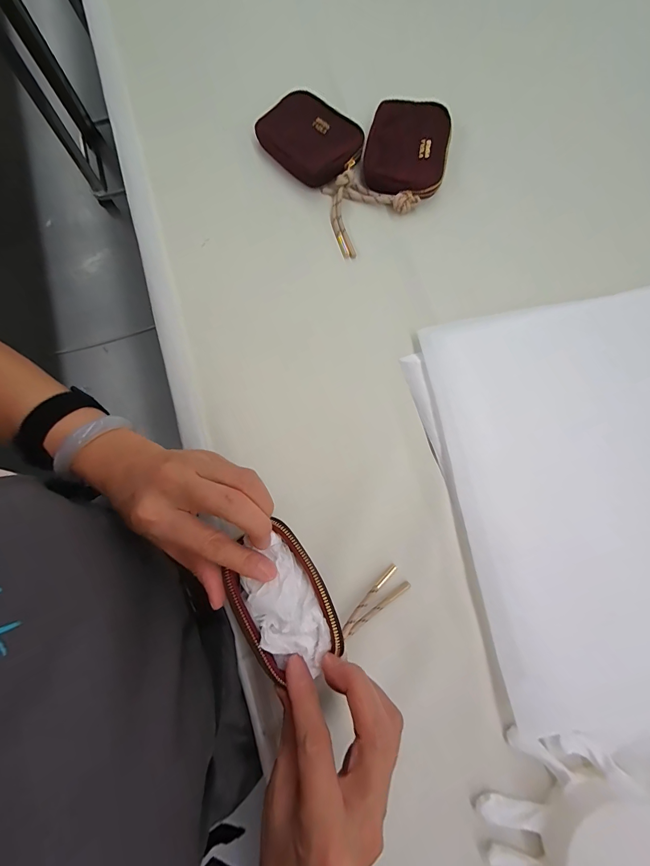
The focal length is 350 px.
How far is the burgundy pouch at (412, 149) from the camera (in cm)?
38.5
